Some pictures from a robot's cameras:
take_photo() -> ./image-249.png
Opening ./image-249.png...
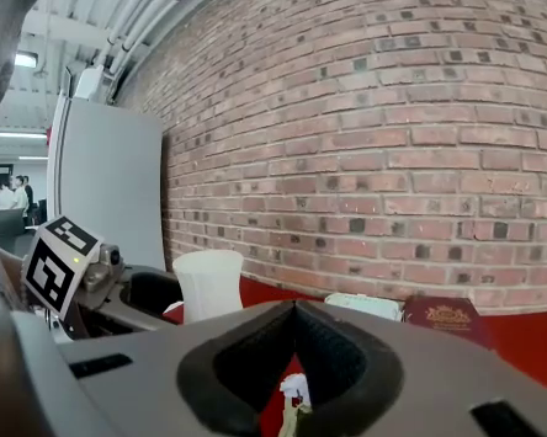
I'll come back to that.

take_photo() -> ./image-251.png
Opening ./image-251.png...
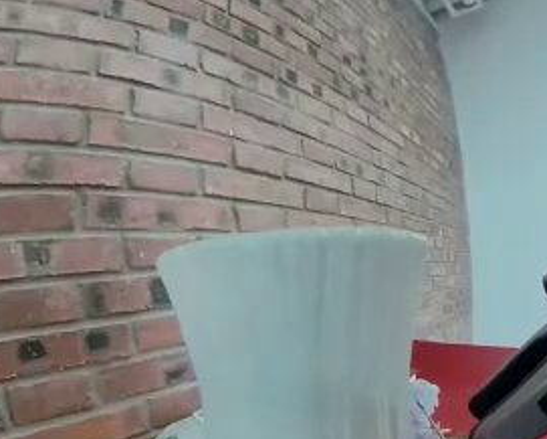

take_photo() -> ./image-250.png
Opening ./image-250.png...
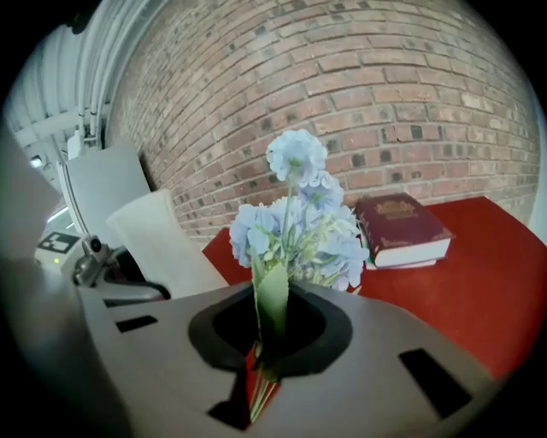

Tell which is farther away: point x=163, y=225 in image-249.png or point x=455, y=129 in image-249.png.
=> Point x=163, y=225 in image-249.png
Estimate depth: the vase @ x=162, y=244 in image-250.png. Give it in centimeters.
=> 10 cm
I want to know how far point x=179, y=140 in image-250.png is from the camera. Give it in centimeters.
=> 50 cm
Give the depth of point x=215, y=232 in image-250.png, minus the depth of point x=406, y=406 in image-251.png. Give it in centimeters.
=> 64 cm
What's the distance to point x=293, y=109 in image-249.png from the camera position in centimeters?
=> 53 cm
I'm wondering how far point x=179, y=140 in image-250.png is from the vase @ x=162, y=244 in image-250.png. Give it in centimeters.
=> 67 cm
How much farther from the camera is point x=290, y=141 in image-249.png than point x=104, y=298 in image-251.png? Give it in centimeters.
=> 17 cm
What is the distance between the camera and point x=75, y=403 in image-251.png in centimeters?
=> 32 cm
